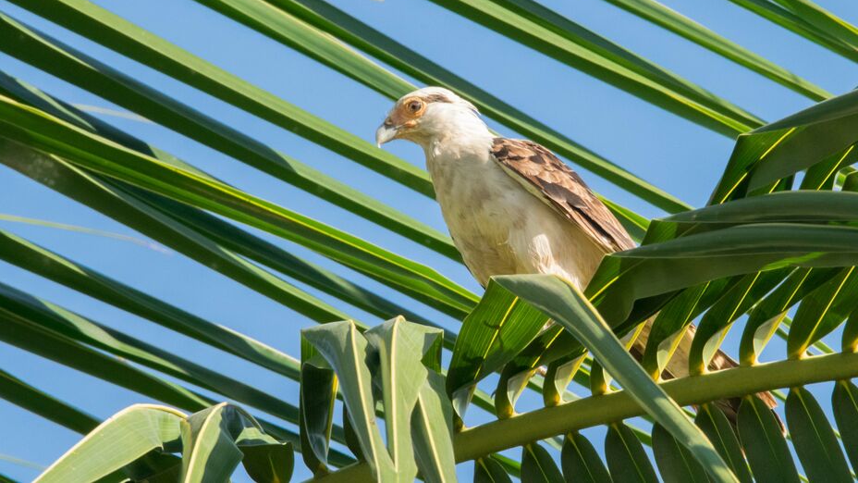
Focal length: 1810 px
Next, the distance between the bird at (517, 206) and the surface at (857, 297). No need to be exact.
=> 539mm
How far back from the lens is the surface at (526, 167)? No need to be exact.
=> 1422mm
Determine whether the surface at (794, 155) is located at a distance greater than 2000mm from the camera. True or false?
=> False
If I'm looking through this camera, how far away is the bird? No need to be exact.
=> 1411mm
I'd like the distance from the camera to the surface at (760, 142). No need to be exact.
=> 843mm
